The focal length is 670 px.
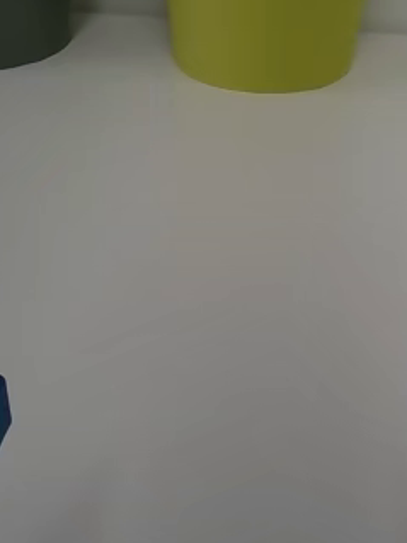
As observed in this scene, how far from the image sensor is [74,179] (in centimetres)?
42.1

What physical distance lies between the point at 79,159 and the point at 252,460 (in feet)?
0.82

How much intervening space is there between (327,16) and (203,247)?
245mm

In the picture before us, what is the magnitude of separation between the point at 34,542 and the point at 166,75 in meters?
0.40

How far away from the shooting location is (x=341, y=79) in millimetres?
553

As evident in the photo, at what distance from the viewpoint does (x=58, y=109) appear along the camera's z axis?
499 mm

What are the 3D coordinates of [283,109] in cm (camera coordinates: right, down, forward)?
(6.2, -12.5, 50.3)

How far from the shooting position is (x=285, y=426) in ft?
0.90

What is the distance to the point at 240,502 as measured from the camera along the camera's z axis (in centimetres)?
24.8

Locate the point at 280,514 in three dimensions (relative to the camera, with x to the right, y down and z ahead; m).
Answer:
(0.027, 0.085, 0.244)

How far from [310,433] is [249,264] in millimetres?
109

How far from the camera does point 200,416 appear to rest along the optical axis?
10.93 inches

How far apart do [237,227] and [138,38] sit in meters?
0.33

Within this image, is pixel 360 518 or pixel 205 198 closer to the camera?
pixel 360 518

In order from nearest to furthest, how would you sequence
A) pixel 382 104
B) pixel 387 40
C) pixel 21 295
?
pixel 21 295 → pixel 382 104 → pixel 387 40

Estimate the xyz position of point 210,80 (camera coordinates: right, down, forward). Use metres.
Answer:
(0.006, -0.156, 0.535)

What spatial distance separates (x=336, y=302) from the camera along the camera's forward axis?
1.086ft

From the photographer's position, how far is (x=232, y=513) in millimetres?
245

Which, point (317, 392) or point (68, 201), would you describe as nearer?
point (317, 392)

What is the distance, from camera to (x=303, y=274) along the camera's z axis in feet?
1.14

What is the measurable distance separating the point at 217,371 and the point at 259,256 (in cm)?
8.5

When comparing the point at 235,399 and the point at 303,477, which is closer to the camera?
the point at 303,477

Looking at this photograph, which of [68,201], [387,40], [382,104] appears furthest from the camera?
[387,40]
